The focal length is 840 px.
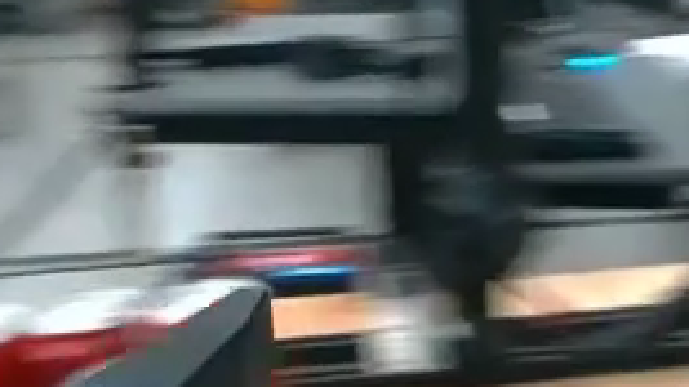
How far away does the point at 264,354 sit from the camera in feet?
0.34

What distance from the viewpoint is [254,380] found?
9.7cm

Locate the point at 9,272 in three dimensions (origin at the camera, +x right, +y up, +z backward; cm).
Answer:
(-113.1, -26.7, -295.7)

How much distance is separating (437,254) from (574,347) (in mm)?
143

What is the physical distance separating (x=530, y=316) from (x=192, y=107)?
1.675 feet

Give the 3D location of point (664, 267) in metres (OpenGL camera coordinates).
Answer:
(0.330, -0.076, -0.833)

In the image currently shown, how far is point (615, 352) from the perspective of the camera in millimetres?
674

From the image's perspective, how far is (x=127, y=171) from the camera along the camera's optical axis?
3.849 feet

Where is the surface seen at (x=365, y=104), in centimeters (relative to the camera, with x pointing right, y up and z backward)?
(2.7, 10.4, -98.2)

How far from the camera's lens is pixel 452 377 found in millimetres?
678

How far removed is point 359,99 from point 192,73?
278 mm

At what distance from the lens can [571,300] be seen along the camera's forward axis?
2.572ft

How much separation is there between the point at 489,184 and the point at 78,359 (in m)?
0.31

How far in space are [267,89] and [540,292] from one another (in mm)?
450

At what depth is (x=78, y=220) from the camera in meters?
3.32

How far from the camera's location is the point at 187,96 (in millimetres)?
1066

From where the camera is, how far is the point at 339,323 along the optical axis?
77.2 centimetres
